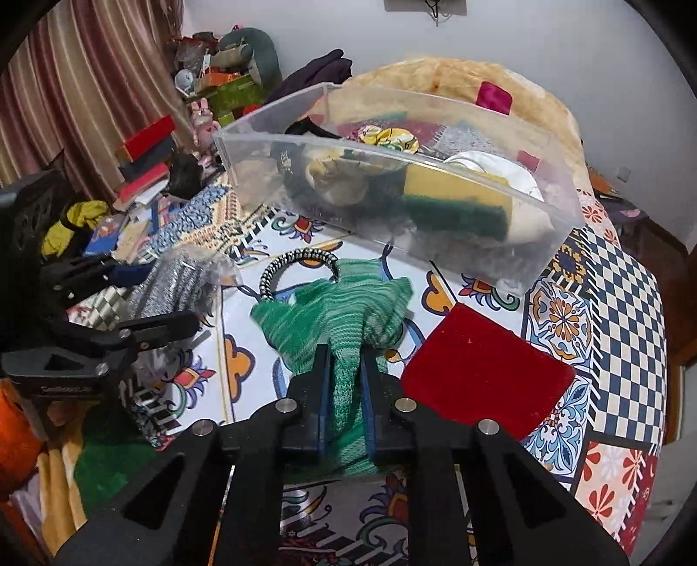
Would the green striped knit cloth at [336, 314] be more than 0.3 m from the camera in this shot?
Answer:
No.
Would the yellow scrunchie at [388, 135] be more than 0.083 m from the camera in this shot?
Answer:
Yes.
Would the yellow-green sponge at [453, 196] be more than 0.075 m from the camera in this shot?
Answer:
Yes.
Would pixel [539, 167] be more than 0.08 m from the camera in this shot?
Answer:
Yes.
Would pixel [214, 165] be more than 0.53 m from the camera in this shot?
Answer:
Yes.
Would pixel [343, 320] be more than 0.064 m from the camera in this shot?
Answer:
Yes.
